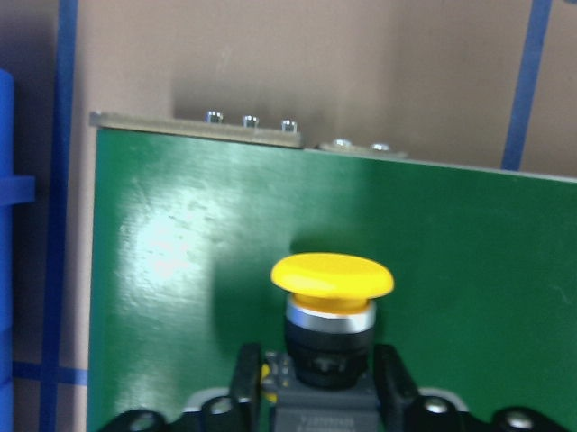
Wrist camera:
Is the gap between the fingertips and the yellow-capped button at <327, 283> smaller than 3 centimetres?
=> No.
